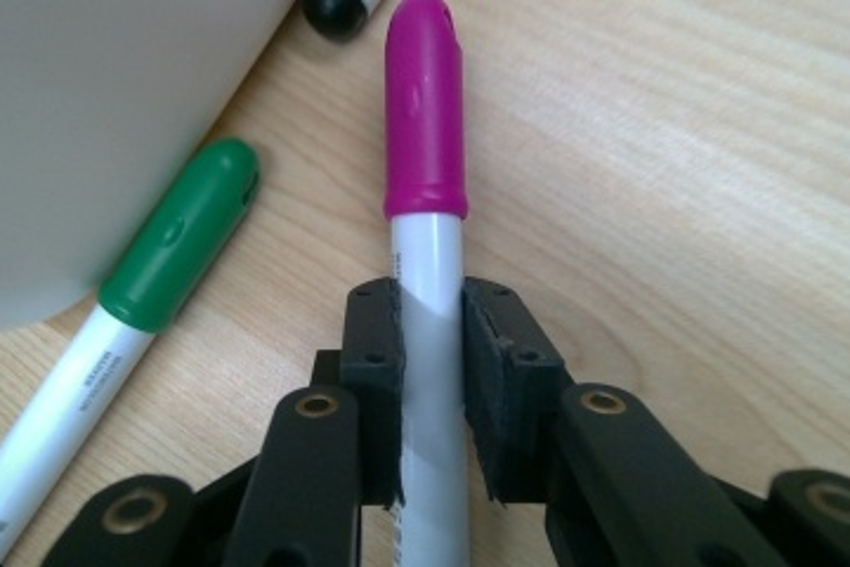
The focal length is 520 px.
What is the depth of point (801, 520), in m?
0.052
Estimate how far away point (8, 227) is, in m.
0.088
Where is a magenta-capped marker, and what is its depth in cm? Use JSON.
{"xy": [423, 135], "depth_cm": 8.6}
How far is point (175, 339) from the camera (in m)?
0.124
